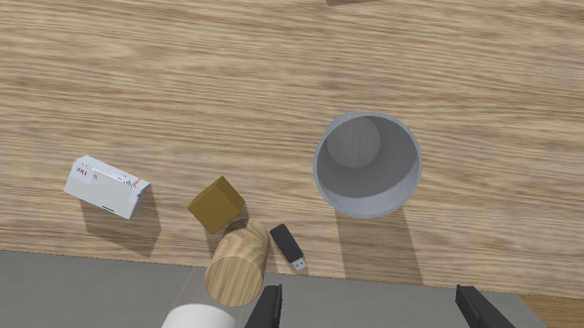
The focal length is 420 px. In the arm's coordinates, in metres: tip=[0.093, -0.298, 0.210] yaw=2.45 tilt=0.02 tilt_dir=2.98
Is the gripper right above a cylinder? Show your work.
Cylinder: at (238, 264)
Spot straight below the gripper: (327, 135)
Error right in the picture ≈ -0.078 m
Error up in the picture ≈ -0.105 m
Picture right, in the arm's axes = (cos(yaw), sin(yaw)) = (cos(2.45), sin(2.45)) = (-0.770, 0.638)
Picture up, in the arm's axes = (-sin(yaw), cos(yaw)) = (-0.638, -0.770)
Move = error right × picture right + error up × picture up = -0.078 × (-0.770, 0.638) + (-0.105) × (-0.638, -0.770) = (0.127, 0.031) m
New position = tip + move = (0.093, -0.298) + (0.127, 0.031) = (0.220, -0.267) m
Distance to move = √(0.127² + 0.031²) = 0.131 m
Lined up (within 0.02 m)? 0.131 ≥ 0.02, so no
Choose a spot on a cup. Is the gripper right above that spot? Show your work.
Cup: at (367, 164)
Spot straight below the gripper: (327, 135)
Error right in the picture ≈ 0.043 m
Error up in the picture ≈ -0.037 m
Picture right, in the arm's axes = (cos(yaw), sin(yaw)) = (cos(2.45), sin(2.45)) = (-0.770, 0.638)
Picture up, in the arm's axes = (-sin(yaw), cos(yaw)) = (-0.638, -0.770)
Move = error right × picture right + error up × picture up = 0.043 × (-0.770, 0.638) + (-0.037) × (-0.638, -0.770) = (-0.010, 0.056) m
New position = tip + move = (0.093, -0.298) + (-0.010, 0.056) = (0.083, -0.242) m
Distance to move = √((-0.010)² + 0.056²) = 0.057 m
Lined up (within 0.02 m)? 0.057 ≥ 0.02, so no
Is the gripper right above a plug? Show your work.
Plug: at (288, 246)
Spot straight below the gripper: (327, 135)
Error right in the picture ≈ -0.039 m
Error up in the picture ≈ -0.126 m
Picture right, in the arm's axes = (cos(yaw), sin(yaw)) = (cos(2.45), sin(2.45)) = (-0.770, 0.638)
Picture up, in the arm's axes = (-sin(yaw), cos(yaw)) = (-0.638, -0.770)
Move = error right × picture right + error up × picture up = -0.039 × (-0.770, 0.638) + (-0.126) × (-0.638, -0.770) = (0.110, 0.072) m
New position = tip + move = (0.093, -0.298) + (0.110, 0.072) = (0.203, -0.226) m
Distance to move = √(0.110² + 0.072²) = 0.131 m
Lined up (within 0.02 m)? 0.131 ≥ 0.02, so no
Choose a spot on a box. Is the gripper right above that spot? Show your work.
Box: at (106, 186)
Spot straight below the gripper: (327, 135)
Error right in the picture ≈ -0.213 m
Error up in the picture ≈ -0.055 m
Picture right, in the arm's axes = (cos(yaw), sin(yaw)) = (cos(2.45), sin(2.45)) = (-0.770, 0.638)
Picture up, in the arm's axes = (-sin(yaw), cos(yaw)) = (-0.638, -0.770)
Move = error right × picture right + error up × picture up = -0.213 × (-0.770, 0.638) + (-0.055) × (-0.638, -0.770) = (0.199, -0.094) m
New position = tip + move = (0.093, -0.298) + (0.199, -0.094) = (0.292, -0.392) m
Distance to move = √(0.199² + (-0.094)²) = 0.220 m
Lined up (within 0.02 m)? 0.220 ≥ 0.02, so no
